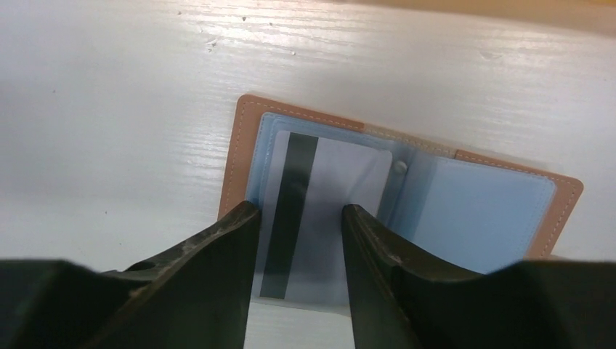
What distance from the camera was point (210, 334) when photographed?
7.6 centimetres

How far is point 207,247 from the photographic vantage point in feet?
0.292

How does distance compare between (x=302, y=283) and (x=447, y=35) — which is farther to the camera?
(x=302, y=283)

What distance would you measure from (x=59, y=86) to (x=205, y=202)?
87 millimetres

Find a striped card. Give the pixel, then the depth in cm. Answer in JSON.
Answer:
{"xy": [341, 189], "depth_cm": 15.2}

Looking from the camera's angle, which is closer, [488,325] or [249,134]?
[488,325]

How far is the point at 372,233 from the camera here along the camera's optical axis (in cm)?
10.2

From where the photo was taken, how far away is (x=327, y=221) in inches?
6.16

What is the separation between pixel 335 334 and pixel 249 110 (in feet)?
0.442

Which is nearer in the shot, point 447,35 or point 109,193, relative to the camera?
point 447,35

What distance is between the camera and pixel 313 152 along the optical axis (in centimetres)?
14.7

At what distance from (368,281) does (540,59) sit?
0.124 metres

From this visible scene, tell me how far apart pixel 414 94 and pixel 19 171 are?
0.656 feet

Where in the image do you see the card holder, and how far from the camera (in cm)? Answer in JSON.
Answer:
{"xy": [502, 211], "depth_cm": 15.2}

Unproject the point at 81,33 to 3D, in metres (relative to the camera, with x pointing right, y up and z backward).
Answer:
(-0.101, 0.063, -0.139)

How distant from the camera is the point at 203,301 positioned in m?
0.072

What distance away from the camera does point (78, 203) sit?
16.3cm

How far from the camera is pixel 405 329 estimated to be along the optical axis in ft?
0.202

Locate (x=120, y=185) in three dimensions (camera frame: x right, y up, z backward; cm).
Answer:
(-9.5, -0.6, -15.9)
